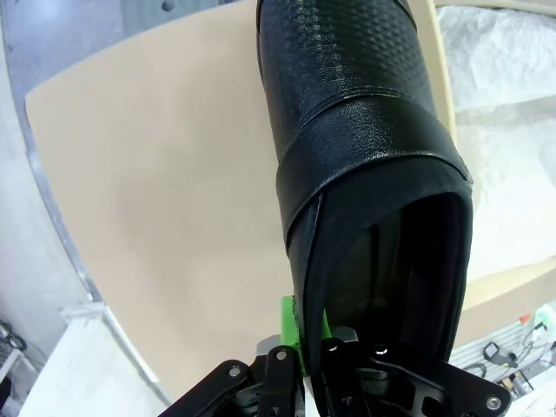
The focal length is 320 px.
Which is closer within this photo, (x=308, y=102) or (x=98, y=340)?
(x=308, y=102)

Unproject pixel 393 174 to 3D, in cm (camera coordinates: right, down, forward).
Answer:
(3.2, -1.1, 8.4)

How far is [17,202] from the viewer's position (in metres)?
1.30

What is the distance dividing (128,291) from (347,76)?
42.8cm

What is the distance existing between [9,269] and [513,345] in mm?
2561

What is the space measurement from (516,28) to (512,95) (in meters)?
0.07

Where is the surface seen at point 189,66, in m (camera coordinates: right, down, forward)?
(-0.096, -0.157, 0.303)

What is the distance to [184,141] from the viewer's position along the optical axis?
1.102 feet

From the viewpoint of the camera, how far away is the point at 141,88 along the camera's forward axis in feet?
1.01

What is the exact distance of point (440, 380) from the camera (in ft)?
0.26

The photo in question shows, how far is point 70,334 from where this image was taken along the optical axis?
55.75 inches

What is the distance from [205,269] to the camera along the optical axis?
40.3 centimetres

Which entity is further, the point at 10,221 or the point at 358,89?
the point at 10,221

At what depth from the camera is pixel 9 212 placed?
1.31m

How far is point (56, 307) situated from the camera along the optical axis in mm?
1579

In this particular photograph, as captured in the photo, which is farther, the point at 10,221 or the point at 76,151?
the point at 10,221

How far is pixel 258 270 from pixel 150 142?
0.21m

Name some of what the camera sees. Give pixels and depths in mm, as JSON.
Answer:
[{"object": "shoe", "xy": [365, 130], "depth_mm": 90}]
